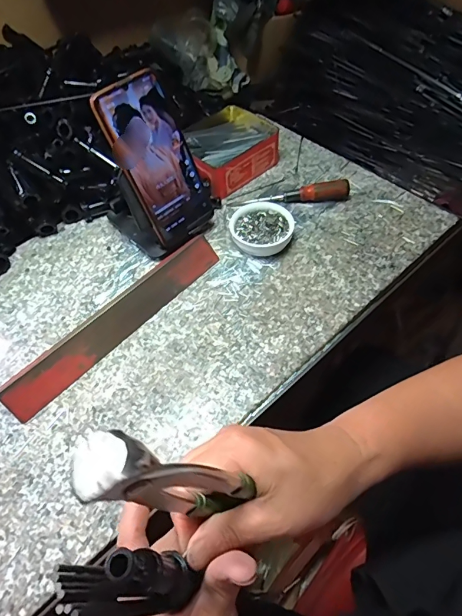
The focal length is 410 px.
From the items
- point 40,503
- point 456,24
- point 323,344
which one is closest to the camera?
point 40,503

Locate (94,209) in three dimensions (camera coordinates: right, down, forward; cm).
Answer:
(-17.5, -12.6, 52.5)

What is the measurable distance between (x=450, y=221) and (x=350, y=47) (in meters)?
0.33

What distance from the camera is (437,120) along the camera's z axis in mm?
561

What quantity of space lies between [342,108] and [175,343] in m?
0.48

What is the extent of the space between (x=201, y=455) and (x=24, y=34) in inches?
26.22

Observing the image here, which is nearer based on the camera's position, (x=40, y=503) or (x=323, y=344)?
(x=40, y=503)

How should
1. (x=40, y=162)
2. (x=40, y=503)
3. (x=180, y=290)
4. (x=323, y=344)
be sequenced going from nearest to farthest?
(x=40, y=503) < (x=323, y=344) < (x=180, y=290) < (x=40, y=162)

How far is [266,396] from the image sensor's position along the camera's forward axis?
38.0 cm

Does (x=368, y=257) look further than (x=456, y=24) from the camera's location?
No

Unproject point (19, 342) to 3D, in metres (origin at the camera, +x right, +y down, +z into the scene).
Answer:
(-0.221, 0.036, 0.428)

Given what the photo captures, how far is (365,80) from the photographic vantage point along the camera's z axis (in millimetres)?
616

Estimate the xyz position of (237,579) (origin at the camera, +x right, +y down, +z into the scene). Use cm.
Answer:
(0.3, 13.5, 20.4)

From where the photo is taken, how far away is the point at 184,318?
1.428ft

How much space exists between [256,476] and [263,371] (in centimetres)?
16.7

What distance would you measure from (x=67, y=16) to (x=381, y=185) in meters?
0.60

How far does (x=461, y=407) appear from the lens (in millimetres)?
299

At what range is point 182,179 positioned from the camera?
1.506ft

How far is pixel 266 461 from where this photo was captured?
23.4 cm

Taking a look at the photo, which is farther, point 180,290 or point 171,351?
point 180,290

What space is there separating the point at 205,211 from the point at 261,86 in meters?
0.36

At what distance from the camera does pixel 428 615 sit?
25.6 centimetres

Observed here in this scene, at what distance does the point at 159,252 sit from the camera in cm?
48.3
